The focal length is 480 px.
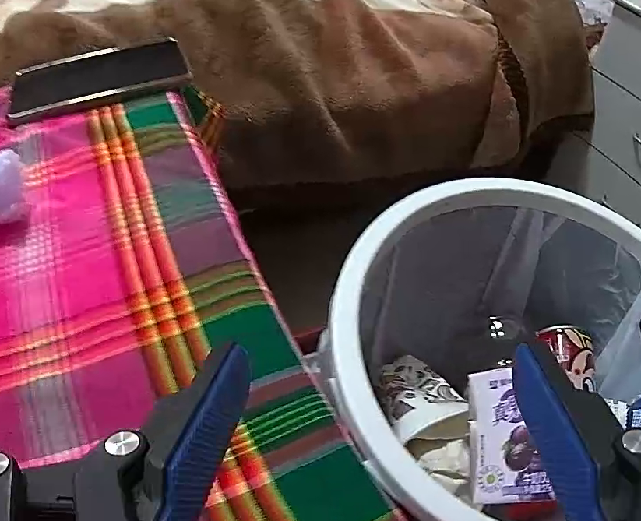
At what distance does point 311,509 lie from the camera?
0.532 feet

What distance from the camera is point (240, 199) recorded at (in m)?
0.608

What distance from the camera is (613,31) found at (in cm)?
63.6

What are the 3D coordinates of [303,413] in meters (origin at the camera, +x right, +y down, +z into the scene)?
(-0.008, 0.062, 0.189)

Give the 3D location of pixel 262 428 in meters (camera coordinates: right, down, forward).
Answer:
(-0.024, 0.067, 0.183)

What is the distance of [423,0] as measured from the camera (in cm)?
68.5

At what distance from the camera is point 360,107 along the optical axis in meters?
0.600

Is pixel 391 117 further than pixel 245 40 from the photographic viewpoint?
Yes

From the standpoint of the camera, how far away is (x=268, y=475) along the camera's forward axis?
170mm

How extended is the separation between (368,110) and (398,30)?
0.141 m

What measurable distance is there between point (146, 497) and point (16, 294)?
0.624 feet

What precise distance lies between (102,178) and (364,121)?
0.415 meters

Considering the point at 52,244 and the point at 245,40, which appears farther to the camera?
the point at 245,40

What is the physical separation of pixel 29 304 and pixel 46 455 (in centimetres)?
7.9

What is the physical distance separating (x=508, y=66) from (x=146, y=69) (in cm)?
55.0

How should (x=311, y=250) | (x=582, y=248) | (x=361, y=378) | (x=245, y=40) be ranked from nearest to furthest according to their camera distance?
(x=361, y=378) → (x=582, y=248) → (x=245, y=40) → (x=311, y=250)

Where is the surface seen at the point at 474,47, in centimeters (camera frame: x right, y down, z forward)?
(22.9, -32.2, 64.9)

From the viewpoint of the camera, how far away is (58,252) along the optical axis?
0.231 metres

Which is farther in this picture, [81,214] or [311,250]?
[311,250]

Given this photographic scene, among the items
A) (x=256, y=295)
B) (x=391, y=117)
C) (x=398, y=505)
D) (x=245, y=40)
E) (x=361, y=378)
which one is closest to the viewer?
(x=398, y=505)

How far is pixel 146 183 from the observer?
27.1 cm

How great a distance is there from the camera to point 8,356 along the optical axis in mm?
188
